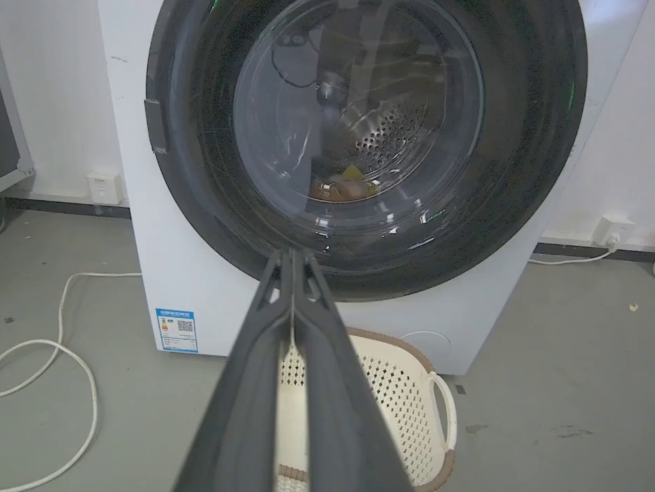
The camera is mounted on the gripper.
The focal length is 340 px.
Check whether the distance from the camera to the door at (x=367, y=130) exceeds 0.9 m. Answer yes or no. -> No.
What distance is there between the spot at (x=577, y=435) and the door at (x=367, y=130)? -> 0.682 m.
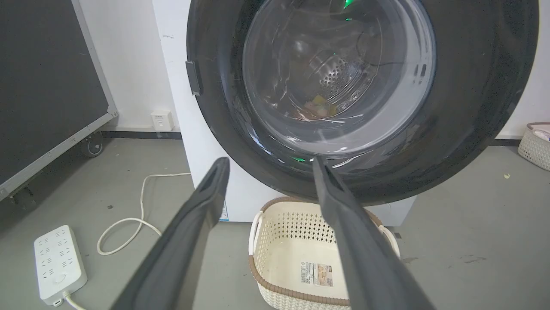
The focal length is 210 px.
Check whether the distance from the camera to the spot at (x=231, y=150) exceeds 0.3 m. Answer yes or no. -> Yes.
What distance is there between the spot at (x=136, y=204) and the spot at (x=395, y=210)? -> 0.863 m.
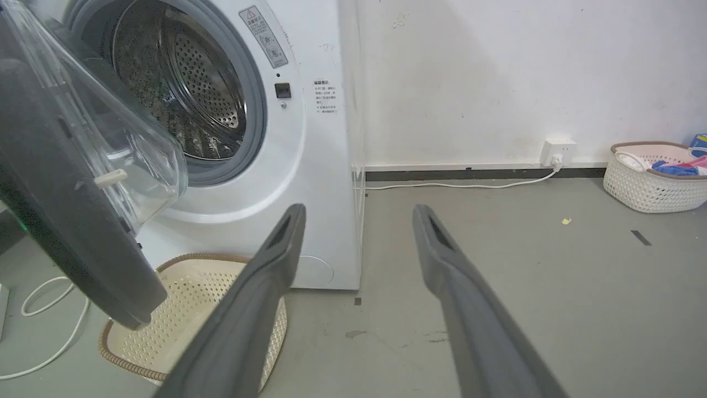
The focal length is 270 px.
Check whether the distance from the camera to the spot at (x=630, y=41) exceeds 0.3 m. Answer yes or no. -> Yes.
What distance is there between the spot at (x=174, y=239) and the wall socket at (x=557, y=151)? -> 1.202 m.
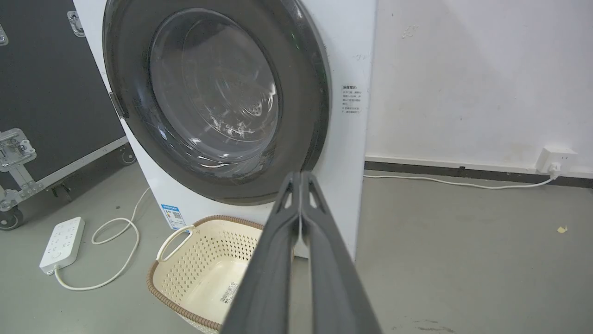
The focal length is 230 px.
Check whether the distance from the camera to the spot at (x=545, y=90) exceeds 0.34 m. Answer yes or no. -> Yes.
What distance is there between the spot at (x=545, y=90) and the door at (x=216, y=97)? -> 1.027 m.
